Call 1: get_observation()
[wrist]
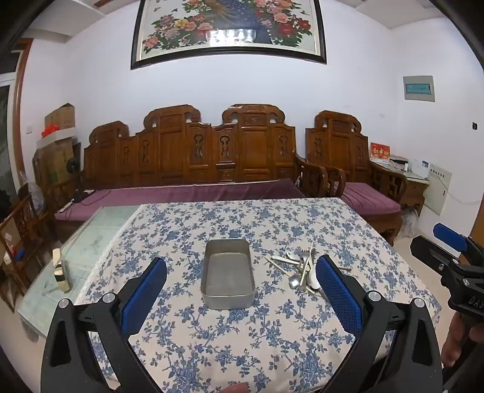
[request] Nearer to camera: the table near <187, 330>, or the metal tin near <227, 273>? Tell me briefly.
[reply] Closer: the table
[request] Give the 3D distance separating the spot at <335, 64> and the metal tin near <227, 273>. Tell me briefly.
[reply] Roughly 1.95 m.
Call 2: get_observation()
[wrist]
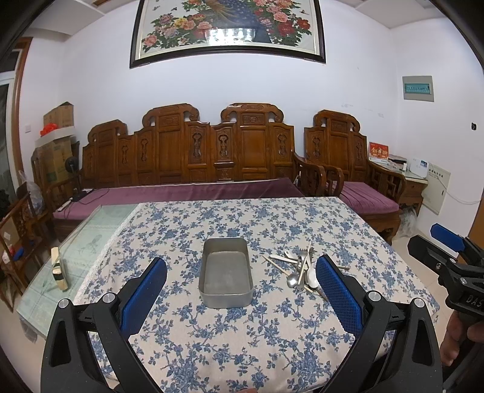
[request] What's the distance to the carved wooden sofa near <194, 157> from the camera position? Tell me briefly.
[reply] 1.47 m or so.
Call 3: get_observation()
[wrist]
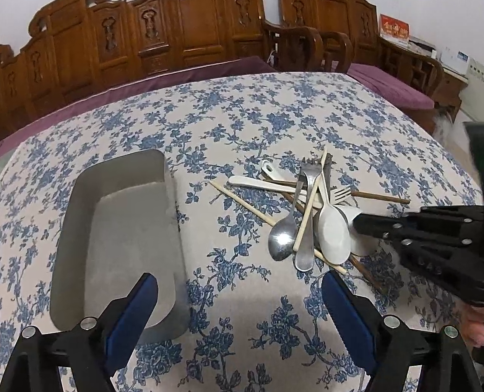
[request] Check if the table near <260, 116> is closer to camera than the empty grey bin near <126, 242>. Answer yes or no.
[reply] No.
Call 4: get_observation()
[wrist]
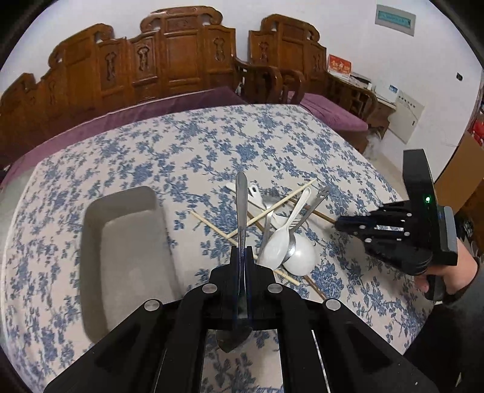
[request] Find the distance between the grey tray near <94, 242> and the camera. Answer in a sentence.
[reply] I'd estimate 0.21 m.
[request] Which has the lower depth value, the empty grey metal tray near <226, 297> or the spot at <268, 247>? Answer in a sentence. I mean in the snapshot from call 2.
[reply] The empty grey metal tray near <226, 297> is closest.
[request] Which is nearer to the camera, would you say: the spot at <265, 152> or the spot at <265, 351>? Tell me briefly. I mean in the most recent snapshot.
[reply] Should be the spot at <265, 351>.
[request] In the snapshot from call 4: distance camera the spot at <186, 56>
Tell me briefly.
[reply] 0.84 m or so.
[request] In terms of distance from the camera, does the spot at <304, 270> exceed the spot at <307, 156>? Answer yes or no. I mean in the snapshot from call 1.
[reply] No.
